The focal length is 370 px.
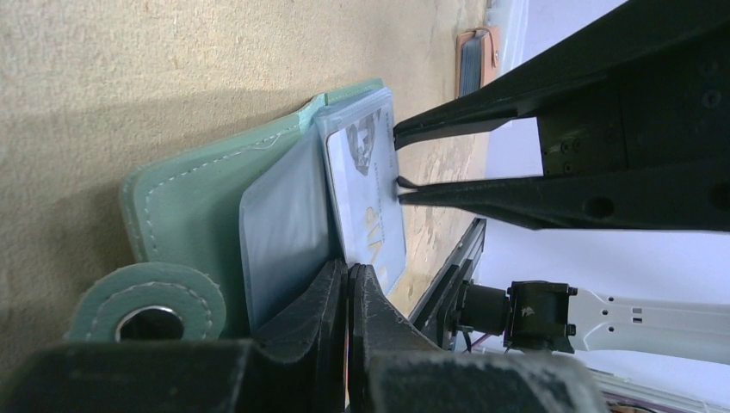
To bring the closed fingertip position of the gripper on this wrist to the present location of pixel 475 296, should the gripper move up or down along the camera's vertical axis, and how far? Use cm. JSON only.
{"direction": "down", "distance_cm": 9.4}

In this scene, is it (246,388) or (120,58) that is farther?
(120,58)

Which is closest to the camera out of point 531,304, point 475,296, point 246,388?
point 246,388

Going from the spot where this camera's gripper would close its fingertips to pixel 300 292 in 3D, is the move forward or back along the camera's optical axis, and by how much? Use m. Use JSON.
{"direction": "back", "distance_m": 0.020}

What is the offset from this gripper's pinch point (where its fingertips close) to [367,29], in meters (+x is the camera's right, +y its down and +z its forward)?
(0.006, -0.113, 0.035)

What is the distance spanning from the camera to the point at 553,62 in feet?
0.440

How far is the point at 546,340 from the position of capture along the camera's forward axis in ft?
1.439

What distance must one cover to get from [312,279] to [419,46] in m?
0.195

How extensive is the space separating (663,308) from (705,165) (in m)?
0.378

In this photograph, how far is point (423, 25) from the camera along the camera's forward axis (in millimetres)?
261

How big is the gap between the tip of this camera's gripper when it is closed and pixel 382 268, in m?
0.032

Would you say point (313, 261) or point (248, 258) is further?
point (313, 261)

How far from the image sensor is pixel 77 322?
0.069 m

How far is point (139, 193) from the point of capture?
79mm

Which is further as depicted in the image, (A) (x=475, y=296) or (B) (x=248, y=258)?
(A) (x=475, y=296)

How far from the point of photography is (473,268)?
0.659 meters

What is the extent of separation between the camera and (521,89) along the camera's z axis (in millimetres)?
140

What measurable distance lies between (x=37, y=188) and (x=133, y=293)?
1.01 inches

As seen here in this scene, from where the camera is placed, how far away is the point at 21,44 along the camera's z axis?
0.063 m

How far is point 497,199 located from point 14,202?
140 millimetres

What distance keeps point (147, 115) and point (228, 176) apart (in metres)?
0.025

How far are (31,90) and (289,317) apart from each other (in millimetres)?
66

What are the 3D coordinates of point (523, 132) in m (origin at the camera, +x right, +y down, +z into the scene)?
(0.294, -0.145, 0.706)

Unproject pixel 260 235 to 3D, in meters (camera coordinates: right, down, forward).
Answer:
(-0.032, 0.008, 0.108)

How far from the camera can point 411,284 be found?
1.060 ft

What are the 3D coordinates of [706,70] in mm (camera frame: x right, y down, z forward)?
(105, -43, 115)

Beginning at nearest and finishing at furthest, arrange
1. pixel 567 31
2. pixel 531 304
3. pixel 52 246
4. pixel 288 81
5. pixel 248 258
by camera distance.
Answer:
pixel 52 246 → pixel 248 258 → pixel 288 81 → pixel 531 304 → pixel 567 31
